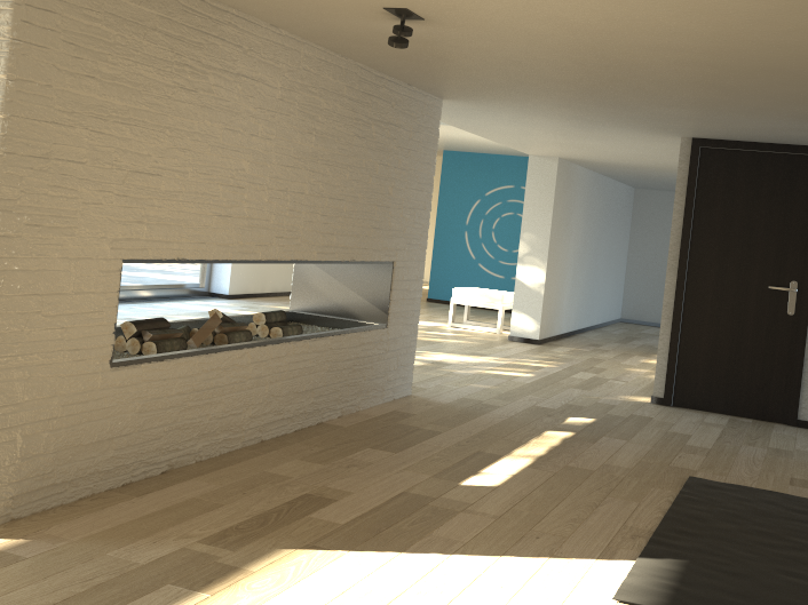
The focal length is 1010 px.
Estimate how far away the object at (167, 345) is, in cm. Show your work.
Opposite edges: (140, 347), (187, 340)
Actual span ≈ 21.3 cm
Span in the image = √((187 - 140)² + (347 - 340)²) = 48 px
Distance from the camera = focal length · actual span / span in the image = 1010 · 21.3 / 48 = 448.2 cm
